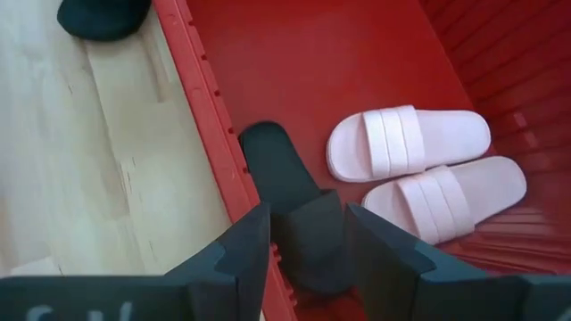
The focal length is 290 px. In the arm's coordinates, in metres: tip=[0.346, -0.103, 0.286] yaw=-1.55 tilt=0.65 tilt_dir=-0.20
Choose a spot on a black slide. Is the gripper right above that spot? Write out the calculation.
Black slide: pixel (290, 201)
Going straight down, the gripper lands at: (256, 232)
Offset right in the picture ≈ 0.039 m
Offset up in the picture ≈ 0.038 m
Picture right, in the arm's axes = (cos(yaw), sin(yaw)) = (cos(-1.55), sin(-1.55)) = (0.021, -1.000)
Picture up, in the arm's axes = (-sin(yaw), cos(yaw)) = (1.000, 0.021)
Move = offset right · picture right + offset up · picture up = 0.039 · (0.021, -1.000) + 0.038 · (1.000, 0.021) = (0.039, -0.038) m
Goal = tip + move = (0.346, -0.103) + (0.039, -0.038) = (0.385, -0.141) m
Distance to move = √(0.039² + (-0.038)²) = 0.054 m
Lined up (within 0.02 m)? 0.054 ≥ 0.02, so no
